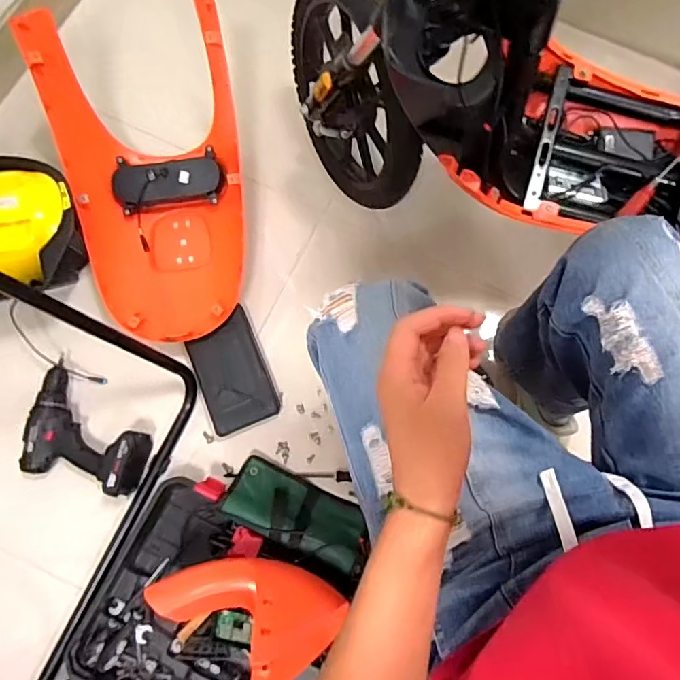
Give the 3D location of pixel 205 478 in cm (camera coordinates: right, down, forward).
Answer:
(-23.5, 24.4, 96.4)

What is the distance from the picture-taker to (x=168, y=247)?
3.476 ft

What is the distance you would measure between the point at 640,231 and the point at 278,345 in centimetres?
68.5

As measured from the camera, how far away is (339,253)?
1.128m

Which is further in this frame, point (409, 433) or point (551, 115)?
point (551, 115)

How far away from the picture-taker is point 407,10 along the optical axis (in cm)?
57.9

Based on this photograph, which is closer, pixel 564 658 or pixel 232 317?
pixel 564 658

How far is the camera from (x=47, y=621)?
45.97 inches

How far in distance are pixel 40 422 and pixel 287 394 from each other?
419mm

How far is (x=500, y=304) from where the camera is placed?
1.052 meters

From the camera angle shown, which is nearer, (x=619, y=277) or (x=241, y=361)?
(x=619, y=277)

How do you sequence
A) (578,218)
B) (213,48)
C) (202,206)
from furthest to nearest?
(202,206) → (213,48) → (578,218)

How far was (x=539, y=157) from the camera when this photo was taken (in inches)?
32.26

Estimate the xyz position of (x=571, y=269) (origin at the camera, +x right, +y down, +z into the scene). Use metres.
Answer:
(0.249, -0.076, 0.539)

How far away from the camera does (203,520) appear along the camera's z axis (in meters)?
0.922

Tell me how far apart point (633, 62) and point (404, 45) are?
0.971 meters

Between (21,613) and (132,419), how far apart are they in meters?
0.500

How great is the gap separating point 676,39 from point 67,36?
132.9 centimetres

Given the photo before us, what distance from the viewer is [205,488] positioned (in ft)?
2.946

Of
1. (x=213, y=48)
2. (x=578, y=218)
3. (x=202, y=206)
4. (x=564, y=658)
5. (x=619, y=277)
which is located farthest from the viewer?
(x=202, y=206)

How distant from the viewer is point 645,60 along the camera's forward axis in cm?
118.6

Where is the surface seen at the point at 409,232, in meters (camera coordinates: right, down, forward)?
(0.152, -0.231, 1.105)

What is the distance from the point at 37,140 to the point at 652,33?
56.18 inches
